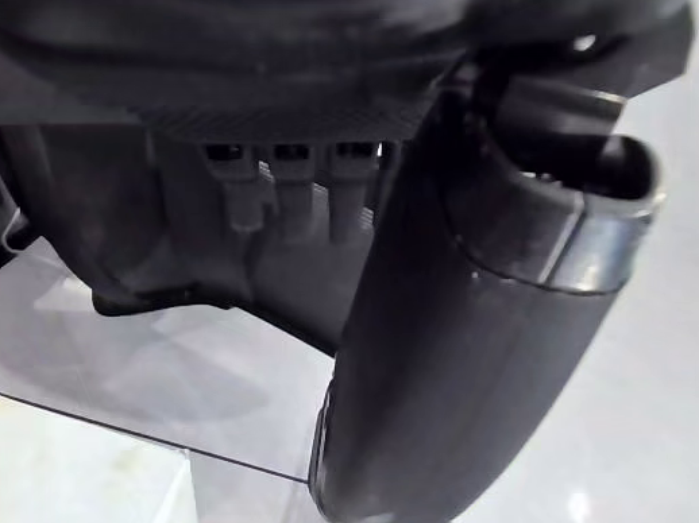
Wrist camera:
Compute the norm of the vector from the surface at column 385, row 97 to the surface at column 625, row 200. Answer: 3.3 centimetres
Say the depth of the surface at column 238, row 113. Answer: 6.4 centimetres
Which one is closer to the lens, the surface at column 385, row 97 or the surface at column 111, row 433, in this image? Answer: the surface at column 385, row 97
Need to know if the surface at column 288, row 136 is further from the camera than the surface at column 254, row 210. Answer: no
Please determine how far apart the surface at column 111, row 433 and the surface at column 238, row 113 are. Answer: 31.6 centimetres
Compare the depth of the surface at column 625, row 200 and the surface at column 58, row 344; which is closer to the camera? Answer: the surface at column 625, row 200
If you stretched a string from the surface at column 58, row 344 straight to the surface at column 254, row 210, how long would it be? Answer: 94.1 centimetres
